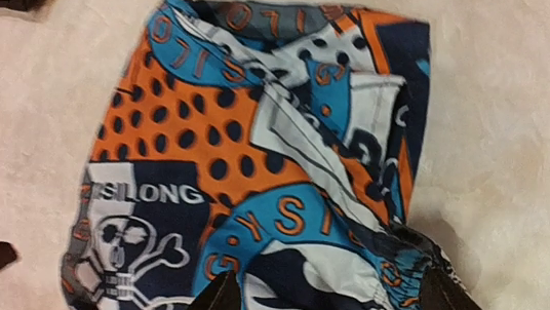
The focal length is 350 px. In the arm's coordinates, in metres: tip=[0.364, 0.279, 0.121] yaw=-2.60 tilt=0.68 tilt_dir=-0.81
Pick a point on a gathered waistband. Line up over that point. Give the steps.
Gathered waistband: at (334, 273)
Spot straight below the gripper: (357, 245)
Gap right in the picture ≈ -0.013 m
Gap up in the picture ≈ -0.016 m
Picture right, in the arm's axes = (cos(yaw), sin(yaw)) = (cos(-2.60), sin(-2.60)) = (-0.857, -0.516)
Picture up, in the arm's axes = (-sin(yaw), cos(yaw)) = (0.516, -0.857)
Move = gap right × picture right + gap up × picture up = -0.013 × (-0.857, -0.516) + (-0.016) × (0.516, -0.857) = (0.003, 0.020) m
Target = tip + move = (0.364, 0.279) + (0.003, 0.020) = (0.367, 0.299) m
Length of the move = √(0.003² + 0.020²) = 0.02022 m
Already lined up (within 0.02 m)? 0.02022 ≥ 0.02, so no
